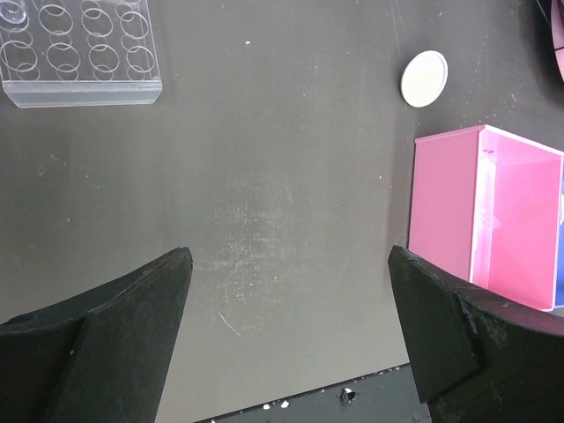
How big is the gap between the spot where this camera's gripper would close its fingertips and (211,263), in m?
0.120

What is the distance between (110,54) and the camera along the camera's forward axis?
0.623 feet

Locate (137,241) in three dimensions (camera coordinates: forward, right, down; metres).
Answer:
(0.229, -0.099, 0.019)

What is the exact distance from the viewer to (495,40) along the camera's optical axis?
1.373ft

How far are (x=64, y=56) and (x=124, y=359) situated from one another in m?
0.168

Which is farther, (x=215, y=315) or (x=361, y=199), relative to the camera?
(x=361, y=199)

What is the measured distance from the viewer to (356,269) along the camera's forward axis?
0.322 m

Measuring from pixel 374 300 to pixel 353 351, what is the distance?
0.171 ft

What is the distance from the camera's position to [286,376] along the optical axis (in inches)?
11.34

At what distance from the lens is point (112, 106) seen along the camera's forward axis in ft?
0.718

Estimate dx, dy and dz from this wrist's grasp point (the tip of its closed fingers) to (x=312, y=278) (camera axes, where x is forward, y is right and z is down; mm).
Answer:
(148, 21, 38)

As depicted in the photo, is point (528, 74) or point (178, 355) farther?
point (528, 74)

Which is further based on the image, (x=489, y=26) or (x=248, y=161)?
(x=489, y=26)

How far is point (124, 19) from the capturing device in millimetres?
193

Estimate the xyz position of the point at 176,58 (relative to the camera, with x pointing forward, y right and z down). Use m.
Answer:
(0.237, -0.076, -0.106)

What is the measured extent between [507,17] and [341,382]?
47.6 centimetres

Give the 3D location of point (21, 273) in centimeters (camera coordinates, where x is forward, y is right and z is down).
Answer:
(19.8, -15.4, 3.6)

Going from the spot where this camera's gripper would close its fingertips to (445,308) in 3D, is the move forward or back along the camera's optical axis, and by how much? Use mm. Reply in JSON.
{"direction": "back", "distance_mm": 55}

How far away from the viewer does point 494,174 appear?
42.0 cm

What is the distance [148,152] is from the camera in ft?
0.754

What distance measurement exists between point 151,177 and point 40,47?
0.090 m

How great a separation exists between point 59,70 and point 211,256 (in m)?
0.145

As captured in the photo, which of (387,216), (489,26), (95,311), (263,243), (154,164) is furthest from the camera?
(489,26)

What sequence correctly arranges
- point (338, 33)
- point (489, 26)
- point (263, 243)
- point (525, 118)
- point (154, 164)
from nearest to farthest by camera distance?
point (154, 164), point (263, 243), point (338, 33), point (489, 26), point (525, 118)

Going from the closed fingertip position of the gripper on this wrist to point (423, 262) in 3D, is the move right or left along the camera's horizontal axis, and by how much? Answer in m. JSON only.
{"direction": "right", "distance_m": 0.047}

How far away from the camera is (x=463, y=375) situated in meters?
0.084

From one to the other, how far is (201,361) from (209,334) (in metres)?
0.020
